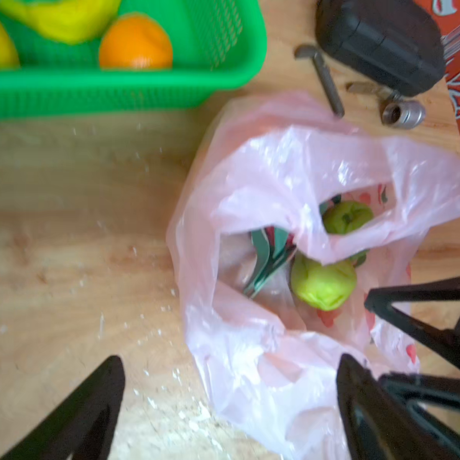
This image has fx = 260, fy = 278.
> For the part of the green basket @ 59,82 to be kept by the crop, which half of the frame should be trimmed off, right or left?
right
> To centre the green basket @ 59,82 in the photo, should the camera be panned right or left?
left
